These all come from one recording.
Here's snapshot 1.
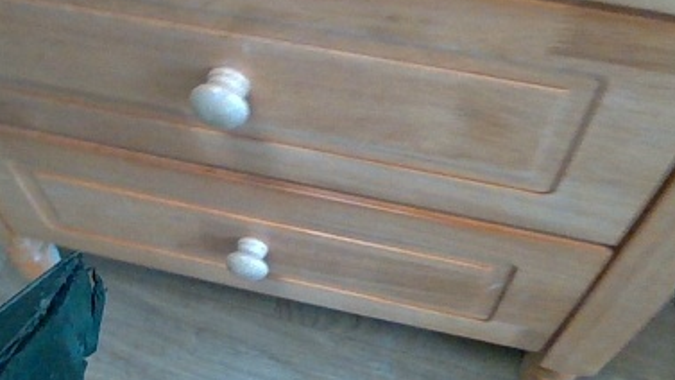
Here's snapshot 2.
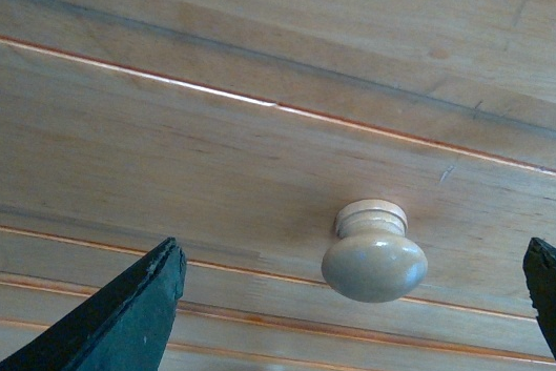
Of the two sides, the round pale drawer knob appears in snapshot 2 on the right.
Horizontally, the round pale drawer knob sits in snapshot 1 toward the left.
